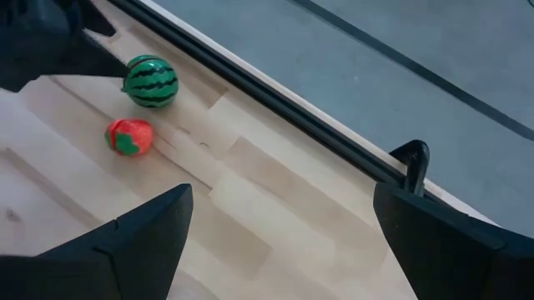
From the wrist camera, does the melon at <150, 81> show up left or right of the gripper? left
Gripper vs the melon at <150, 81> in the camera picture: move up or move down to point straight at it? up
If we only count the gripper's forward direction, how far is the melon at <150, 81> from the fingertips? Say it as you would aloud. nine inches
